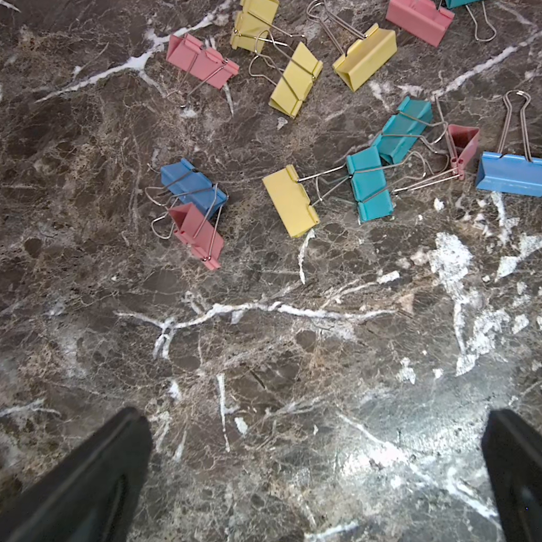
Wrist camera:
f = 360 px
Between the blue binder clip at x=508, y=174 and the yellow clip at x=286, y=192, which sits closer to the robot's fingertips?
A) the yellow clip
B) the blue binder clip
A)
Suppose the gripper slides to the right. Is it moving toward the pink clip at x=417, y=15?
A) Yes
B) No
A)
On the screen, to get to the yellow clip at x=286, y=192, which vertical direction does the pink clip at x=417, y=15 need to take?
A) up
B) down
B)
